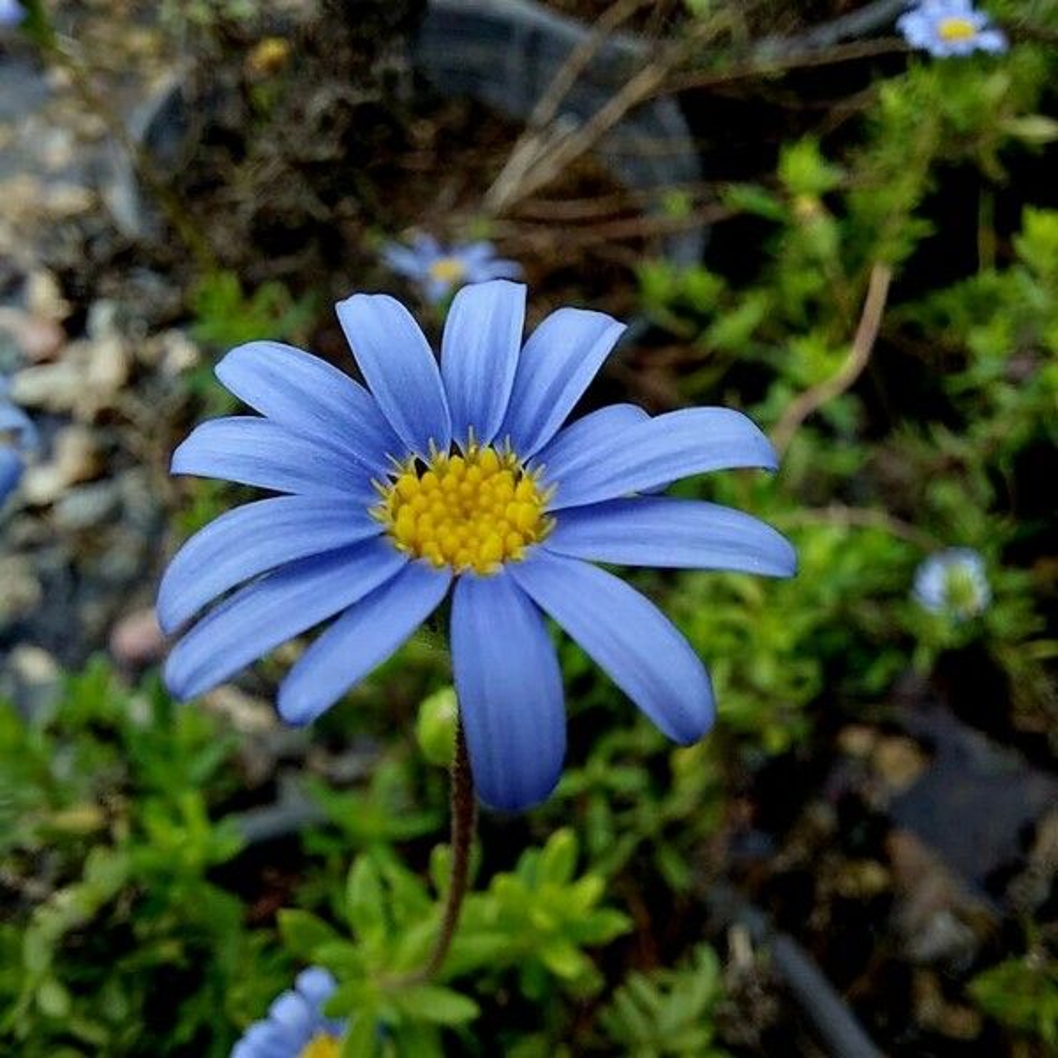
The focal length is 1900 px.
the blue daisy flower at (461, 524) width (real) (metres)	0.03
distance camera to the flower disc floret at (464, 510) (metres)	0.11
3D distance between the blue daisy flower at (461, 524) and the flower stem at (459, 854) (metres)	0.02
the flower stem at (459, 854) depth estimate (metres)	0.11
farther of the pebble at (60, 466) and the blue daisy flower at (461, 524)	pebble
